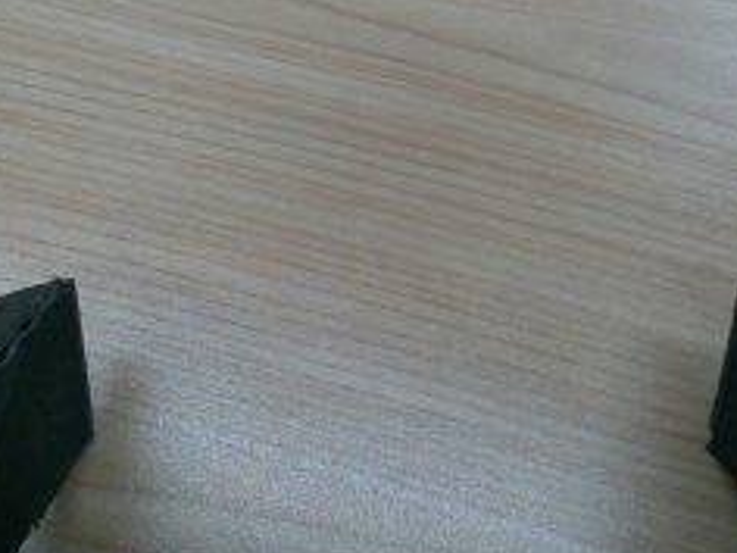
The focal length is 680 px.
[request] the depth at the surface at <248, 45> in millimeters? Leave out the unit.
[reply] 129
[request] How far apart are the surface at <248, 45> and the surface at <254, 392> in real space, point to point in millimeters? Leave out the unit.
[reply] 69
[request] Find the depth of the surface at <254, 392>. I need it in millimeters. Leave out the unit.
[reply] 99
